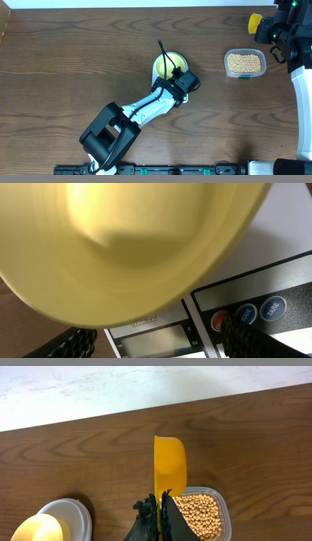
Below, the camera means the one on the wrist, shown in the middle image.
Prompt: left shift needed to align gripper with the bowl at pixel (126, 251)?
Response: Yes

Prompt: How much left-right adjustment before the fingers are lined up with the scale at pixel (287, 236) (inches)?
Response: 2.7 inches right

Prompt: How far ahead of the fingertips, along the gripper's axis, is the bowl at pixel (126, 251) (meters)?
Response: 0.022 meters

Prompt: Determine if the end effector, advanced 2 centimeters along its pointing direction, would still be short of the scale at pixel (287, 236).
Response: No

